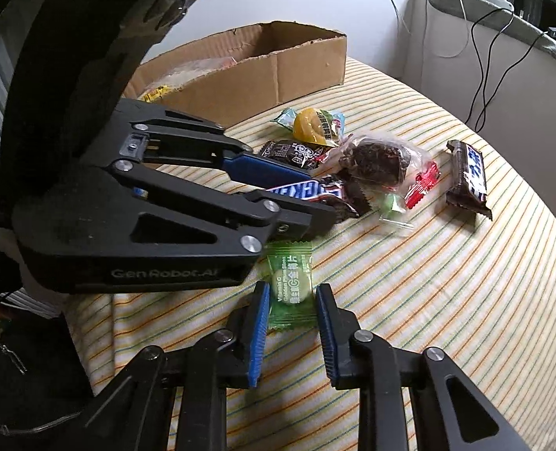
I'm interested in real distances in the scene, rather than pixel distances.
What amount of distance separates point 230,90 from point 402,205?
159 millimetres

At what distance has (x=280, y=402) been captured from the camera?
94 mm

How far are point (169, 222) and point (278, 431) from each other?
0.106 m

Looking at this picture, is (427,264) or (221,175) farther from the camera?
(221,175)

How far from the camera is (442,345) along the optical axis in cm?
9.7

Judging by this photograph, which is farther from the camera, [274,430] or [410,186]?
[410,186]

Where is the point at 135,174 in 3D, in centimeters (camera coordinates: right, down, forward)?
(-5.0, -1.8, 7.2)

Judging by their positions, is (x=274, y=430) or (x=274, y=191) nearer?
(x=274, y=430)

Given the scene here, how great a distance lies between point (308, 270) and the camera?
4.85 inches

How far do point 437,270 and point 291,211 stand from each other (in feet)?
0.314

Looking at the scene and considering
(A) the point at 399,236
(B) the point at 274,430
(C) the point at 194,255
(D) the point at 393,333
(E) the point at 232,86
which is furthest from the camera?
(E) the point at 232,86

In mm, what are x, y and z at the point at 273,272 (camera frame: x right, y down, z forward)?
(-2, 24, 121)

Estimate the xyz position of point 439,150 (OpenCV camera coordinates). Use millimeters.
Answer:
(143, -68, 172)

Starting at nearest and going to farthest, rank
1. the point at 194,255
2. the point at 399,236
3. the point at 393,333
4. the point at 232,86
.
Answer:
the point at 194,255
the point at 393,333
the point at 399,236
the point at 232,86

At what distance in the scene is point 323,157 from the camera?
16.6 centimetres

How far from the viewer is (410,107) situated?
209 millimetres

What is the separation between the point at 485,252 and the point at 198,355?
178mm

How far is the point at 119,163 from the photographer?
7.2 centimetres

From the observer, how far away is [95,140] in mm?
71

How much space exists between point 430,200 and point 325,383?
0.138 metres

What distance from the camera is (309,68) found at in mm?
201

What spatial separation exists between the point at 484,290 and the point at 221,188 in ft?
0.637

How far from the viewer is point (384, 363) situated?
58 mm
